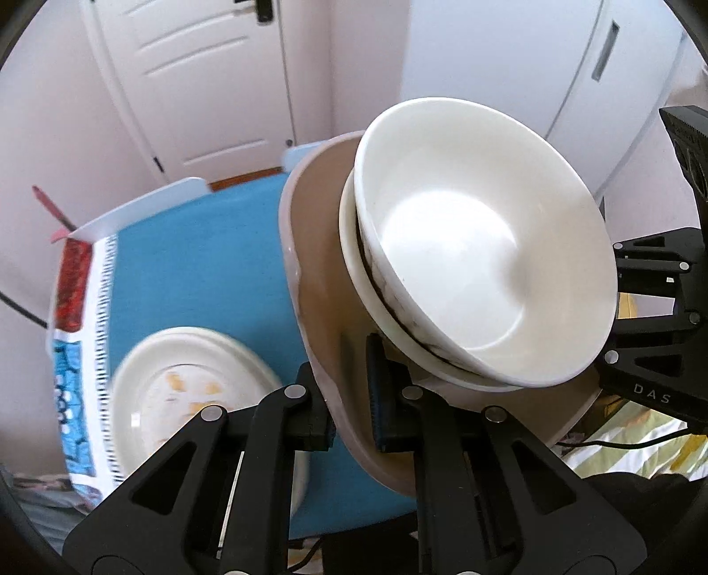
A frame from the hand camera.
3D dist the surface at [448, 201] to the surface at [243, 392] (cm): 20
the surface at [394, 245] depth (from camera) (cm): 13
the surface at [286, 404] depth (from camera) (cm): 7
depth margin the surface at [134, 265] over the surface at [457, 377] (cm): 18
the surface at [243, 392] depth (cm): 20
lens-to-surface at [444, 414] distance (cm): 7
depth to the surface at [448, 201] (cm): 14
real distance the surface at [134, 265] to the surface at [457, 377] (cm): 37
